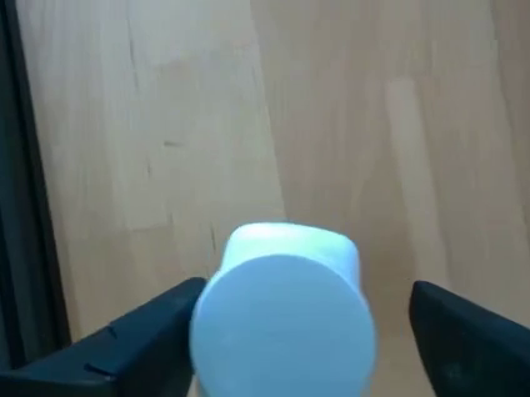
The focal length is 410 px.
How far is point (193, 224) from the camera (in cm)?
16.9
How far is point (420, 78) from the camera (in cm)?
15.9
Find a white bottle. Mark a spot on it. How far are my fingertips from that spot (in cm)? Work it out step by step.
Where the fingertips would meet: pixel (311, 298), depth ≈ 11.0 cm
White bottle: pixel (286, 327), depth ≈ 7.8 cm
Forward = object depth - fingertip depth = 7.8 - 11.0 = -3.2 cm
Right of the fingertips ≈ -0.8 cm
Down from the fingertips ≈ 0.0 cm
Total distance = √(forward² + right² + down²) = √((-3.2)² + (-0.8)² + 0.0²) = 3.3 cm
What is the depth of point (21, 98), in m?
0.17
